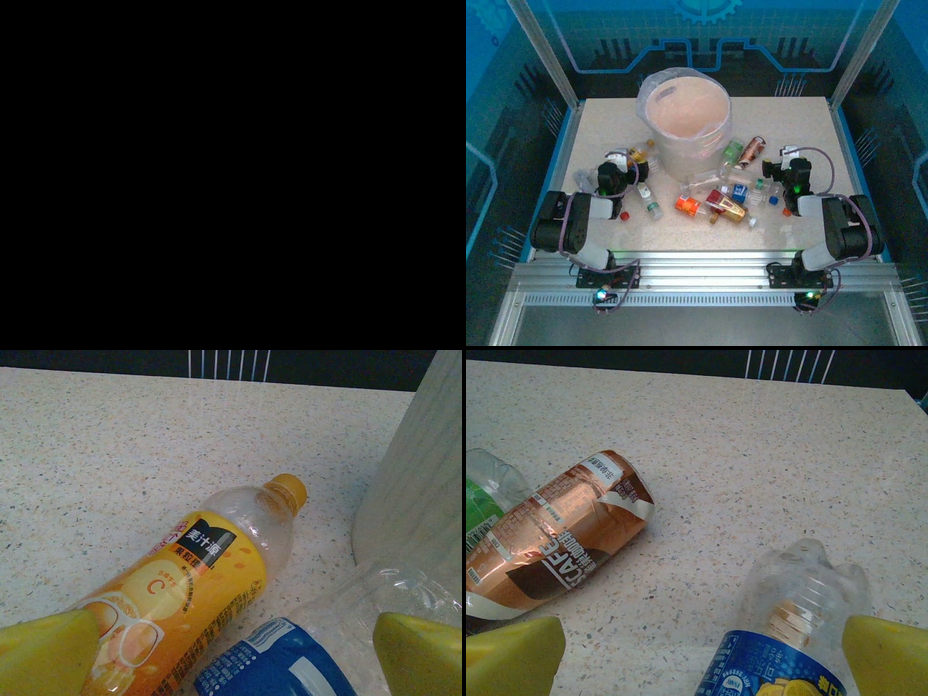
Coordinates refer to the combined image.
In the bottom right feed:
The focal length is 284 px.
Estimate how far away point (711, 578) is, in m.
0.20
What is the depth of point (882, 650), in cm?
7.5
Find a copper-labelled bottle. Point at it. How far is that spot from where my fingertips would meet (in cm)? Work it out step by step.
Where the fingertips would meet: pixel (702, 630), depth ≈ 9.3 cm
Copper-labelled bottle: pixel (560, 537), depth ≈ 15.4 cm
Ahead = object depth - fingertip depth = 15.4 - 9.3 = 6.1 cm
Right of the fingertips ≈ -7.7 cm
Down from the fingertips ≈ -2.8 cm
Distance = √(ahead² + right² + down²) = √(6.1² + (-7.7)² + (-2.8)²) = 10.2 cm
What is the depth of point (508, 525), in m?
0.15
